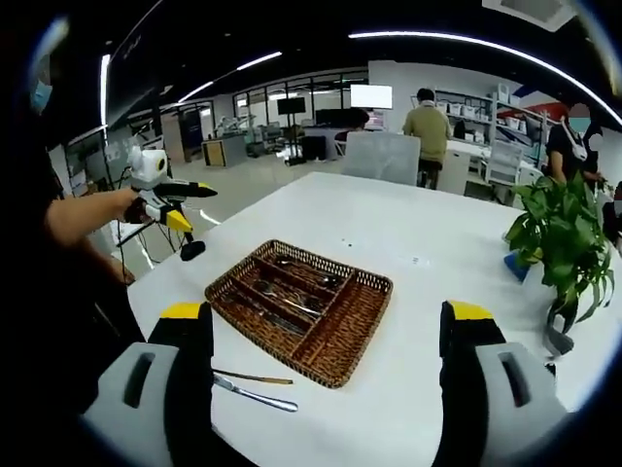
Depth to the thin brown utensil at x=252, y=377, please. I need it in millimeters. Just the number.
268
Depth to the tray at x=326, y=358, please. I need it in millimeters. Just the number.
305
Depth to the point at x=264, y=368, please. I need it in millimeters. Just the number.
289
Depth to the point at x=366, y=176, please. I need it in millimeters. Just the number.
1168
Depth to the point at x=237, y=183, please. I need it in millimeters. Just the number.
3691
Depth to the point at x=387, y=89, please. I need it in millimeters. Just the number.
2452
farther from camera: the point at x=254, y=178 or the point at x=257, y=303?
point at x=254, y=178
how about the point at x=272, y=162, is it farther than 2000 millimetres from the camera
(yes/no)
Yes.
